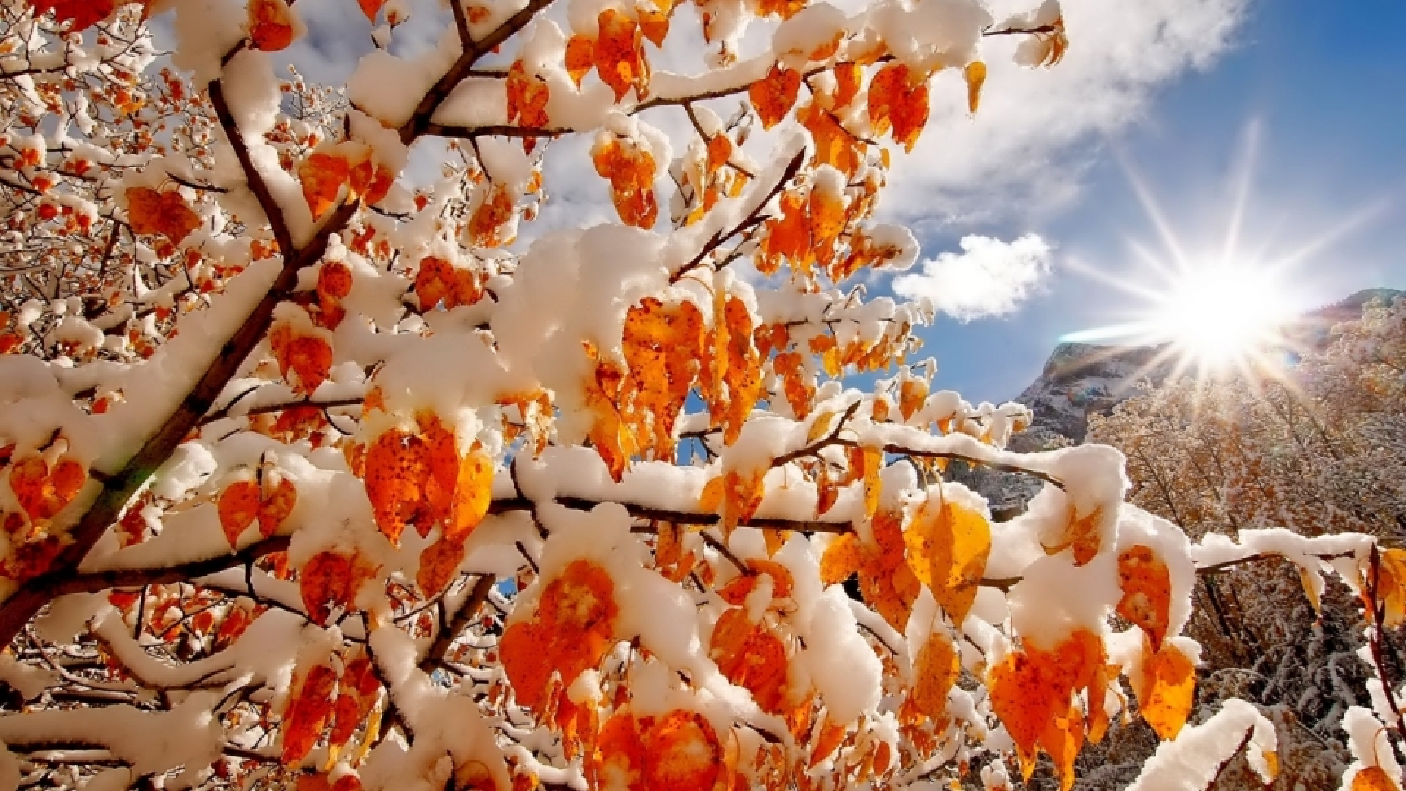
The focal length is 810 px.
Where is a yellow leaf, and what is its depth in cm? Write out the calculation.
Position in the image: (949, 554)
Endpoints: (935, 500), (961, 624)
Apparent size = sqrt((961 - 935)**2 + (624 - 500)**2) = 127 px
Physical size ~ 6.0 cm
Depth = focal length * physical size / apparent size = 810 * 6.0 / 127 = 38.3 cm
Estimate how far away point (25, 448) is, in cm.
44.7
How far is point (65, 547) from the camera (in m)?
0.498
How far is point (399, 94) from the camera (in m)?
0.487
